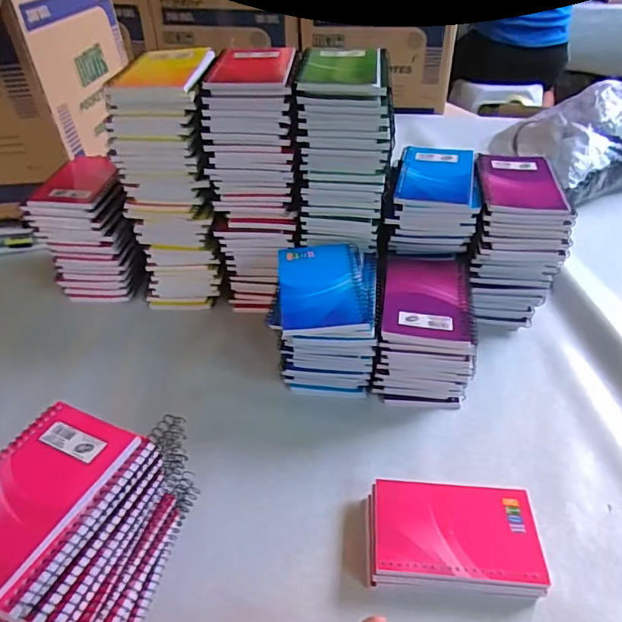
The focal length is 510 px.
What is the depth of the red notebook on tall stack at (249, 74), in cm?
54.3
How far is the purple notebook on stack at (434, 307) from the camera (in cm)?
52.0
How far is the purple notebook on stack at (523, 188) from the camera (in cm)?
56.9
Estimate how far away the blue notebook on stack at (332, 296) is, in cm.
51.5
